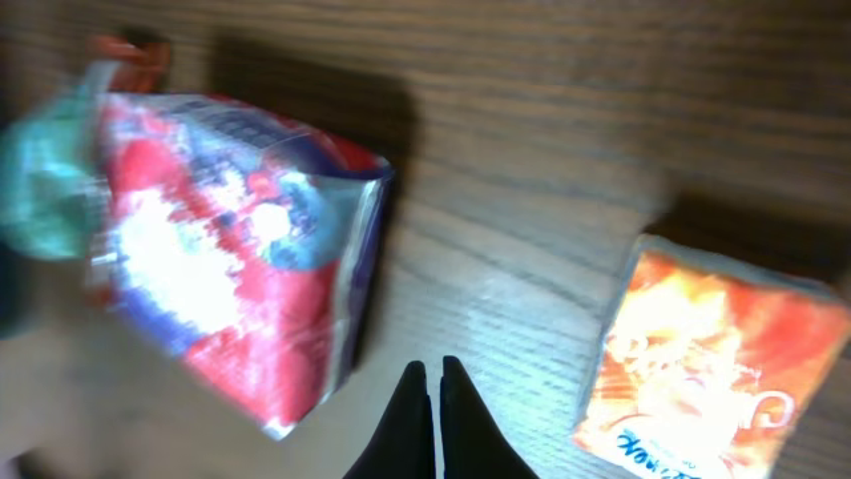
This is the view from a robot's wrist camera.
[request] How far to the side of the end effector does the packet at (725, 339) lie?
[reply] Right 82 mm.
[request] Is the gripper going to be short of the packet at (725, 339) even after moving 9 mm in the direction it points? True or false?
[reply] True.
